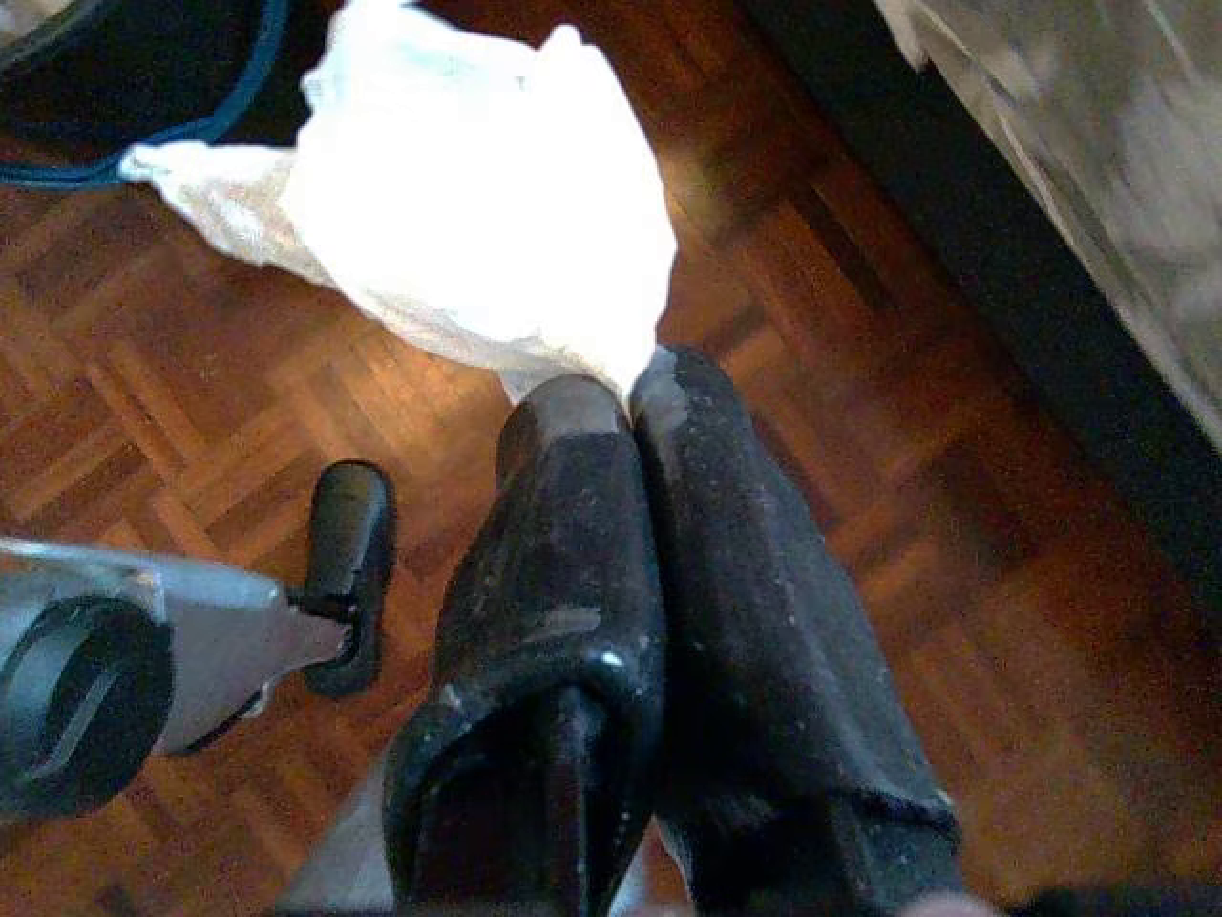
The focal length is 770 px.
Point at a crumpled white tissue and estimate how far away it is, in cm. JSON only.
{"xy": [461, 213], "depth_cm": 9.4}
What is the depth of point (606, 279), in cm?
9.4
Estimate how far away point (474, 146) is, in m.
0.096
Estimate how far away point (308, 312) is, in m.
0.655
